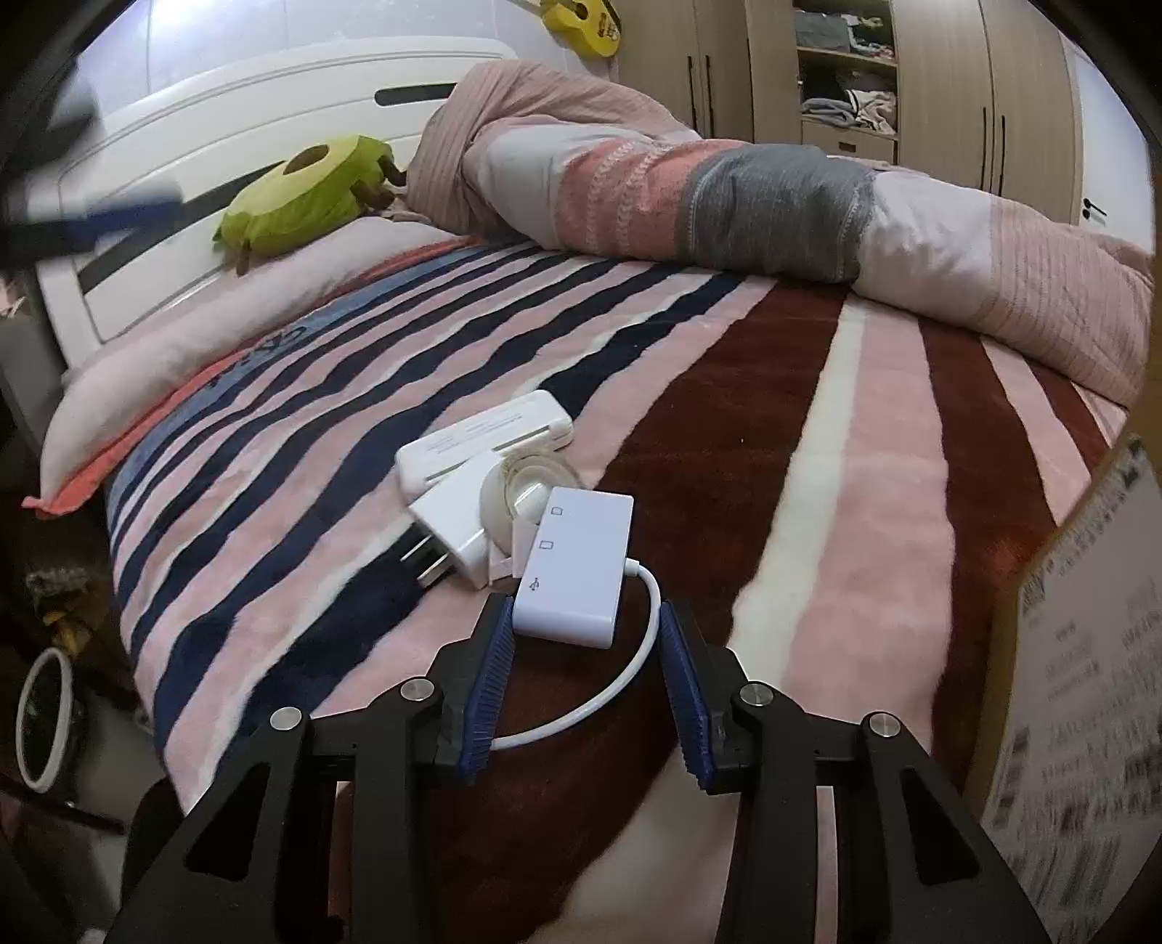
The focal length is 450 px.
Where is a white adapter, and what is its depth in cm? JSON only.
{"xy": [571, 584], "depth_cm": 11.8}
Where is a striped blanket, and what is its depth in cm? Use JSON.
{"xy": [841, 470], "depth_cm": 17.3}
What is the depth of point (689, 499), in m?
0.176
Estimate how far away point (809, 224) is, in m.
0.323
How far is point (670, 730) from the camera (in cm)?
11.3
